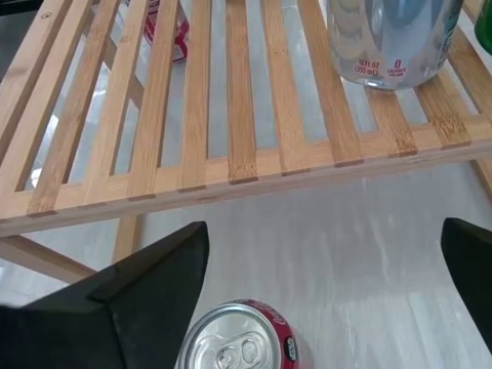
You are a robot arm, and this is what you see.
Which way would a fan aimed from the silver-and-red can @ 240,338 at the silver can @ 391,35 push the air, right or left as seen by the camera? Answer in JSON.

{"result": "right"}

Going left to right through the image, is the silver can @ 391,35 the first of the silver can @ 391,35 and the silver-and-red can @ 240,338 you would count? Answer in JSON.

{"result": "no"}

